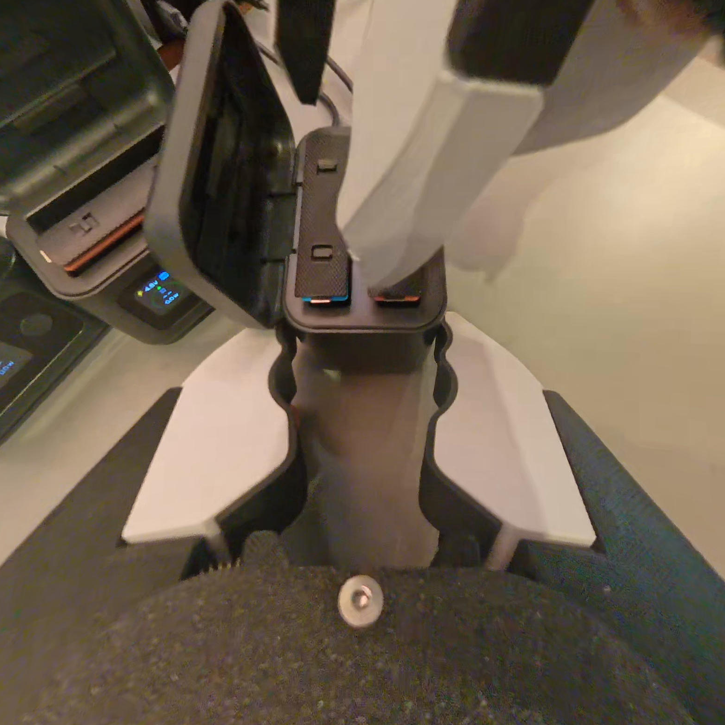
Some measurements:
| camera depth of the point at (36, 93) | 12 cm |
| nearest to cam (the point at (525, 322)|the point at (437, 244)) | The point at (437, 244) |
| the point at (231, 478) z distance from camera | 7 cm |
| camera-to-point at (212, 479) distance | 7 cm |
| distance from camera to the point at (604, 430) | 14 cm |
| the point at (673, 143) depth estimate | 17 cm |
